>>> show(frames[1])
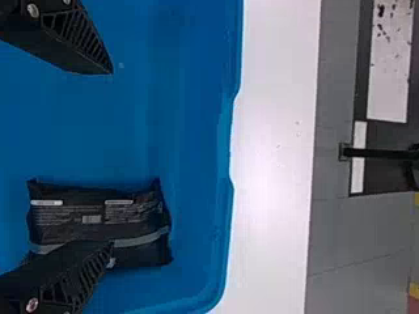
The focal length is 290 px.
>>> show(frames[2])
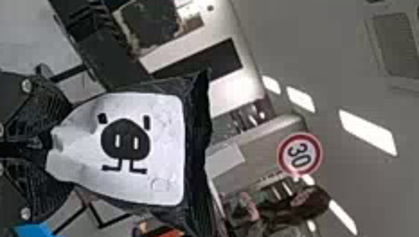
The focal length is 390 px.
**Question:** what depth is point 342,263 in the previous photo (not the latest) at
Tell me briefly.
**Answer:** Depth: 158.4 cm.

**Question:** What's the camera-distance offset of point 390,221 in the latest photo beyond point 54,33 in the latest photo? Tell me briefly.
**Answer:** It's 66.7 cm farther away.

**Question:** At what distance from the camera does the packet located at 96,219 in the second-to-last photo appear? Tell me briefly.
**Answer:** 24.5 cm from the camera.

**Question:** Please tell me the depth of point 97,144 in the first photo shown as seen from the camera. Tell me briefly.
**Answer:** Estimated at 27.2 cm.

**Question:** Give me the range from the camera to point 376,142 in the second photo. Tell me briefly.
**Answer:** Somewhere near 408.0 cm.

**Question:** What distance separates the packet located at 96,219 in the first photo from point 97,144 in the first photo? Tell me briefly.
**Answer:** 7.1 cm or so.

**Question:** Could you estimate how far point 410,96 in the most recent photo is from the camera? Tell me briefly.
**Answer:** I'd say 320.5 cm.

